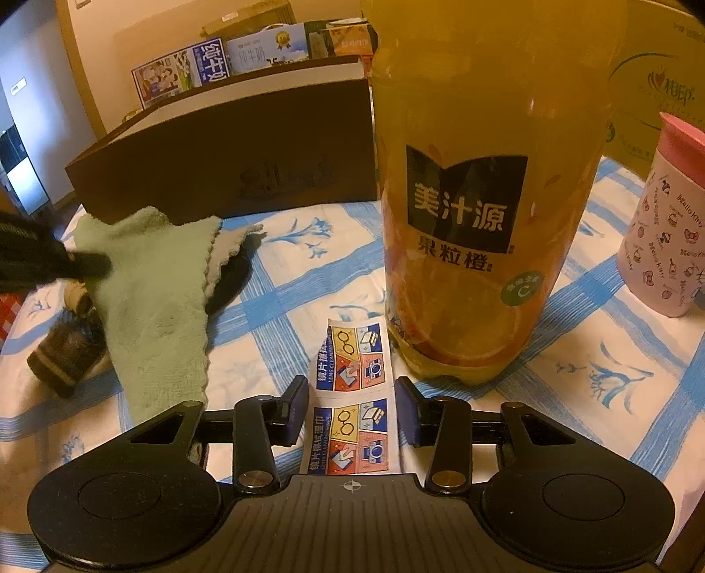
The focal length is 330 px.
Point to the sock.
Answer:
(62,357)

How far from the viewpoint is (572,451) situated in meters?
0.061

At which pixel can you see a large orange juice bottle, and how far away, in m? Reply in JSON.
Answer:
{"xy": [480, 190], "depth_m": 0.083}

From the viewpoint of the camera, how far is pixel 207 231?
0.855ft

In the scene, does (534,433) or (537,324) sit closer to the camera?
(534,433)

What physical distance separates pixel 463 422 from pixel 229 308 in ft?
0.605

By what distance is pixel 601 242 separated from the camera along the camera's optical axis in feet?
0.751

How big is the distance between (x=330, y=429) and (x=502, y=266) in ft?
0.359

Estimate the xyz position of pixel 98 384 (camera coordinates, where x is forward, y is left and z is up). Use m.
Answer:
(0.188, 0.192, -0.061)

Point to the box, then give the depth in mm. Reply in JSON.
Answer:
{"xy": [229, 168], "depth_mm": 265}

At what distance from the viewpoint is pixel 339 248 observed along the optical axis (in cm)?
25.3

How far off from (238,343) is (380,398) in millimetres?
98

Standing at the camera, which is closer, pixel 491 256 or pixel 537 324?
pixel 491 256

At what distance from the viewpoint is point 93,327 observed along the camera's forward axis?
207 millimetres

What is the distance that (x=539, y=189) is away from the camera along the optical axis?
0.078 metres

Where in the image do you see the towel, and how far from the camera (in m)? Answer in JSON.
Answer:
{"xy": [154, 291], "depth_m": 0.210}

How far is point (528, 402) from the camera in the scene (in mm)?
154

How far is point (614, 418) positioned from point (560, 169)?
14.8 cm

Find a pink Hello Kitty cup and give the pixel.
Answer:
(666, 238)

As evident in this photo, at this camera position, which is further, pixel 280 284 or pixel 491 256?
pixel 280 284

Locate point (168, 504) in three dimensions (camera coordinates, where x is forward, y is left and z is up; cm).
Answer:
(4.6, 3.5, -3.8)

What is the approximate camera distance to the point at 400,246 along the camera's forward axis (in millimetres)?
124
